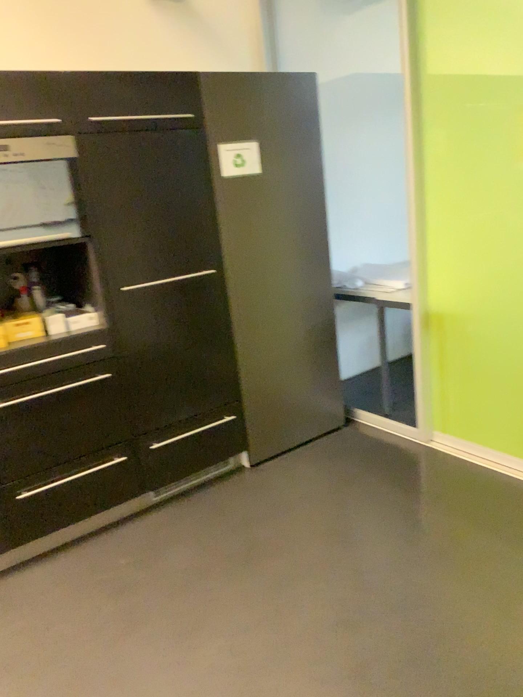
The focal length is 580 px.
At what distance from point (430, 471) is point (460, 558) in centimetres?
66

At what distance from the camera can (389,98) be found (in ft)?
12.8

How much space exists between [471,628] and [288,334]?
1626 millimetres

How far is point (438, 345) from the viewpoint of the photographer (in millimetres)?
2885

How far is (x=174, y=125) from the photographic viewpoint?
8.07 feet

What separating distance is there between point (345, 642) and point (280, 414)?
141cm

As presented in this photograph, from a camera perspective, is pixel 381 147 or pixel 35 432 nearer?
pixel 35 432

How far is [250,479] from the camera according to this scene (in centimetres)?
287

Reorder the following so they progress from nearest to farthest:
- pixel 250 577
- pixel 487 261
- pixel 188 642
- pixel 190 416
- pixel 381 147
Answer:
pixel 188 642 < pixel 250 577 < pixel 487 261 < pixel 190 416 < pixel 381 147

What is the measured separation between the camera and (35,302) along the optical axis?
2.62m

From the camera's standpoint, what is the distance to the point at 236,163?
2688mm

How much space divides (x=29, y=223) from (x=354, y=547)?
68.8 inches

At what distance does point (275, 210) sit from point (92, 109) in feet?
3.23

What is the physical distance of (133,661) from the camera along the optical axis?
1.81 m

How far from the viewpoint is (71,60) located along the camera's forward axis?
8.97 feet

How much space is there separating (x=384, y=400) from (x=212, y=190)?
1.79 meters

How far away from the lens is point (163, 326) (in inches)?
102

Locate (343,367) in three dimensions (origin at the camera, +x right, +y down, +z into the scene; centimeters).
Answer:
(58, 19, 408)

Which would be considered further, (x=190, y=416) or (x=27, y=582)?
(x=190, y=416)

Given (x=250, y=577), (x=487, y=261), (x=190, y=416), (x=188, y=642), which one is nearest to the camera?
(x=188, y=642)

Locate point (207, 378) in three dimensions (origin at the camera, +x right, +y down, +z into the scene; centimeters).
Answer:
(-25, 18, 277)

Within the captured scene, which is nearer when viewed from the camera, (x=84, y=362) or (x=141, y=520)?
(x=84, y=362)

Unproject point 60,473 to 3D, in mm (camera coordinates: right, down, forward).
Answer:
(-824, 547, 2387)
